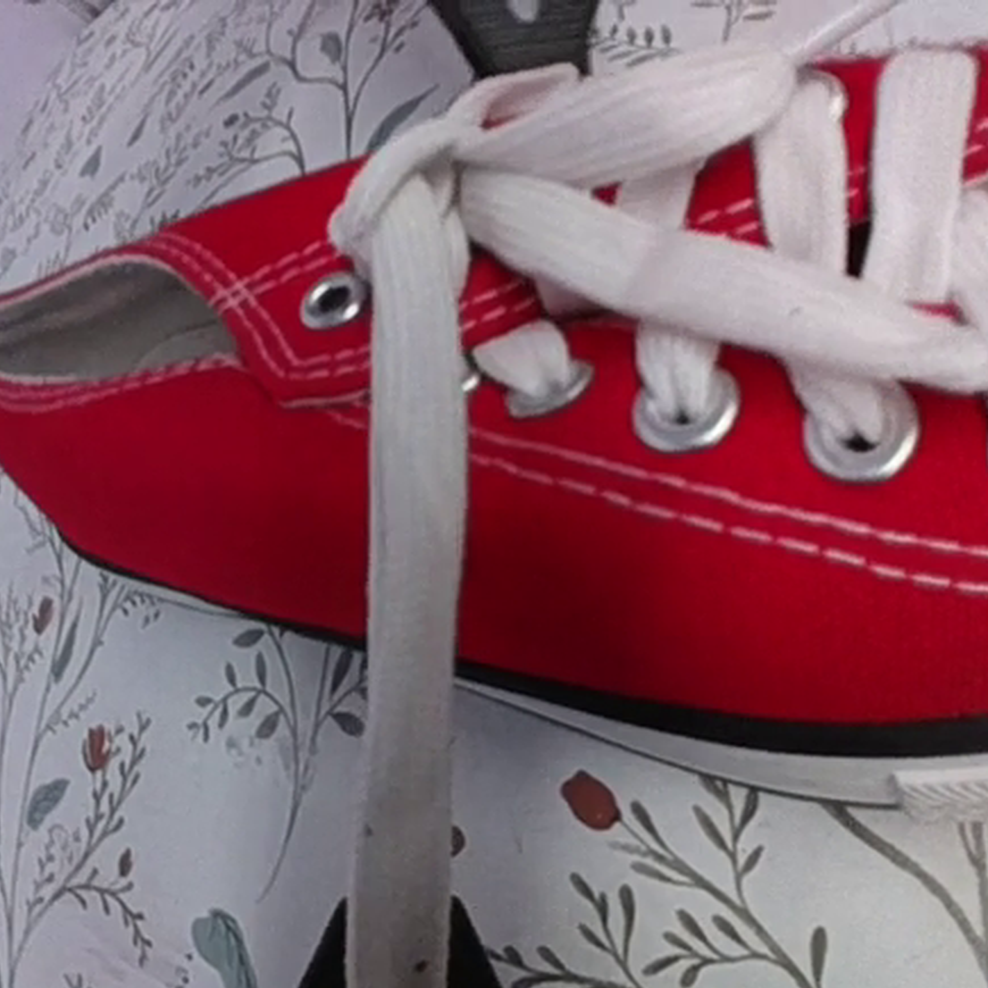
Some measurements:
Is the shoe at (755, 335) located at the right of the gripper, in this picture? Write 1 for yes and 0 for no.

1

